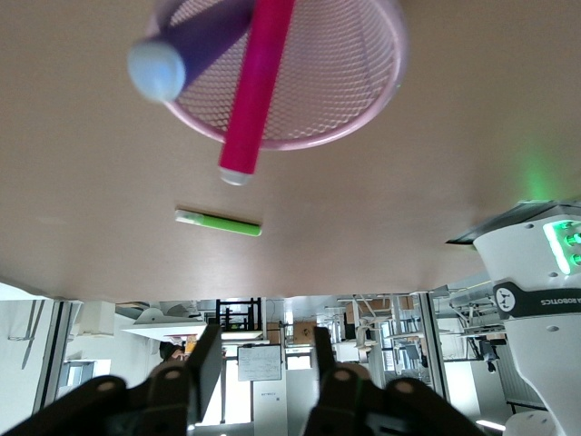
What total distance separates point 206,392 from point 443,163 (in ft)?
1.10

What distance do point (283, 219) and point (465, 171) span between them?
23.9cm

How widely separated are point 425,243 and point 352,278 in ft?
0.94

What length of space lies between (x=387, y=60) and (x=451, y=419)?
119 mm

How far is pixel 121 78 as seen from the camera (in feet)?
0.79

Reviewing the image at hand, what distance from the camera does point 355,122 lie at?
143mm

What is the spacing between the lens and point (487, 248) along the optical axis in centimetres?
58.9

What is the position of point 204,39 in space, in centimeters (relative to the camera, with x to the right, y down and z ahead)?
(-2.8, -5.8, 11.2)

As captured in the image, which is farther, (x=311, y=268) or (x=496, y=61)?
(x=311, y=268)

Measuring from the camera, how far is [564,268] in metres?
0.50

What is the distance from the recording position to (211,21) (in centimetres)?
11.8

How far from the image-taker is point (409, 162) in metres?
0.37

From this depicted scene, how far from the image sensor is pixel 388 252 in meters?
0.68

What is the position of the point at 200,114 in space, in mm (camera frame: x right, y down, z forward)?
(-39, -44, 148)

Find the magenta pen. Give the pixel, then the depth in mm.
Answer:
[256, 85], 123 mm

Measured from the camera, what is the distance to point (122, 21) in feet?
0.66

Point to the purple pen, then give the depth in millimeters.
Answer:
[186, 46], 104 millimeters

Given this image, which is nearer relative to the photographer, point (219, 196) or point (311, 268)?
point (219, 196)

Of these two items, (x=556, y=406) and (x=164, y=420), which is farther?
(x=556, y=406)
